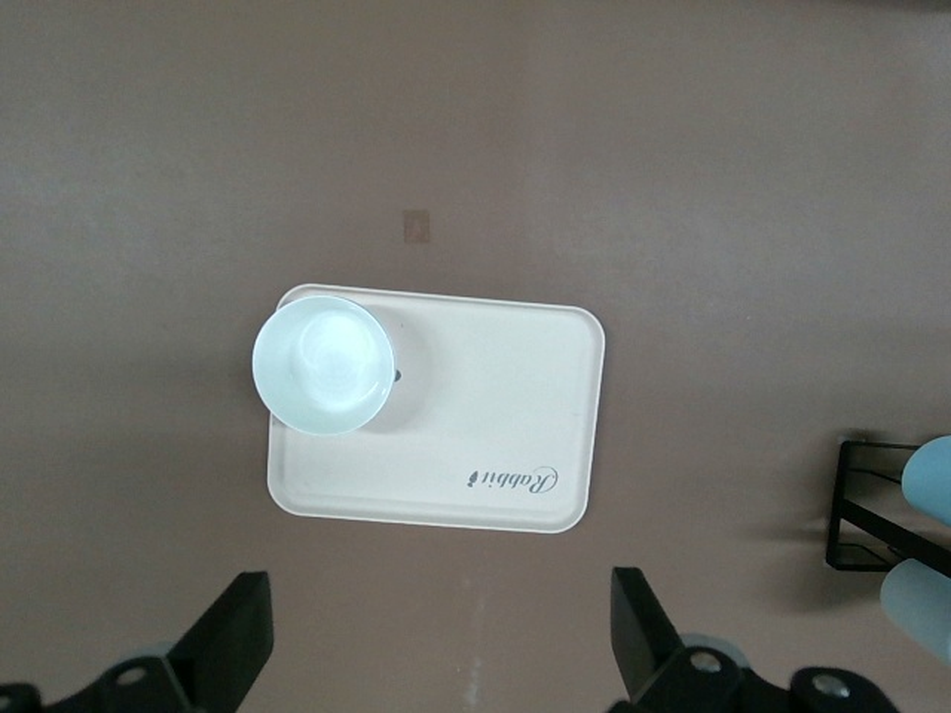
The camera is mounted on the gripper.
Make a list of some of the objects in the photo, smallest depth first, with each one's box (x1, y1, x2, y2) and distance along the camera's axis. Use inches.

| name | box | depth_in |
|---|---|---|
| light blue cup | [880, 560, 951, 664] | 18.9 |
| white bowl | [253, 296, 395, 435] | 20.7 |
| white rectangular tray | [267, 285, 605, 533] | 21.9 |
| black metal rack | [826, 441, 951, 578] | 22.5 |

